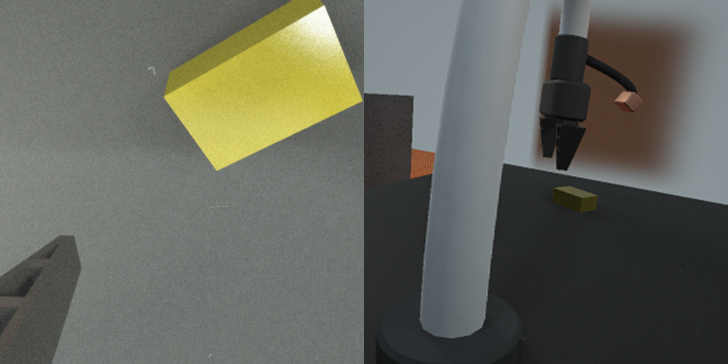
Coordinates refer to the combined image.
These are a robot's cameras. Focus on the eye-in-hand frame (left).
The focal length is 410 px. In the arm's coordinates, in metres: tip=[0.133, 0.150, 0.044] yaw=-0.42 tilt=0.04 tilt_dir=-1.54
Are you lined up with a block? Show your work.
Block: at (263, 84)
Spot straight below the gripper: (232, 153)
Gap right in the picture ~ 0.008 m
Gap up in the picture ~ 0.044 m
Picture right, in the arm's axes = (cos(yaw), sin(yaw)) = (cos(-0.42), sin(-0.42)) = (0.913, -0.408)
Picture up, in the arm's axes = (-sin(yaw), cos(yaw)) = (0.408, 0.913)
Move = gap right * picture right + gap up * picture up = 0.008 * (0.913, -0.408) + 0.044 * (0.408, 0.913) = (0.025, 0.037) m
New position = tip + move = (0.133, 0.150) + (0.025, 0.037) = (0.158, 0.187) m
Length of the move = sqrt(0.025**2 + 0.037**2) = 0.045 m
Lined up (within 0.02 m)? 0.045 >= 0.02, so no
